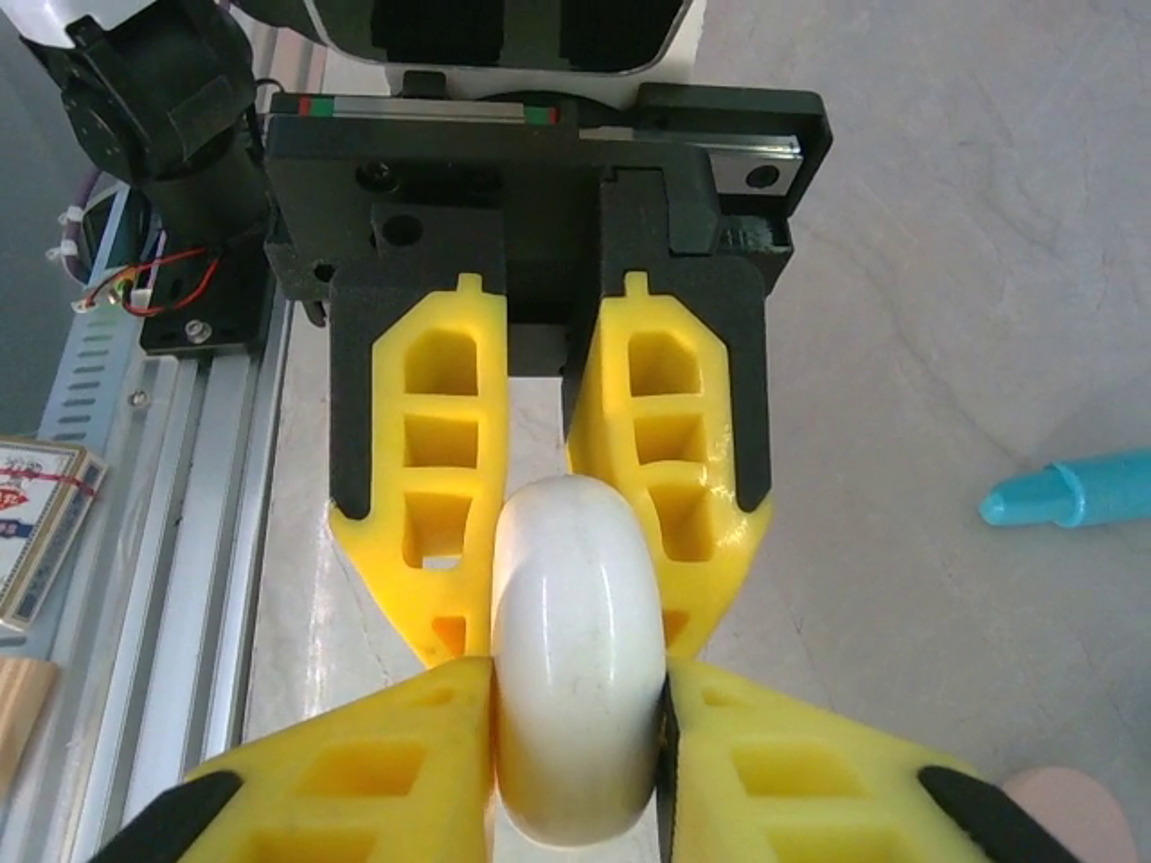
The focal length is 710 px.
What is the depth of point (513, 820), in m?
0.09
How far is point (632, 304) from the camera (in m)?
0.11
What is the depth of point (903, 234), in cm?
43.8
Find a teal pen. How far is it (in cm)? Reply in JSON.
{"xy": [1105, 489], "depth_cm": 32.5}
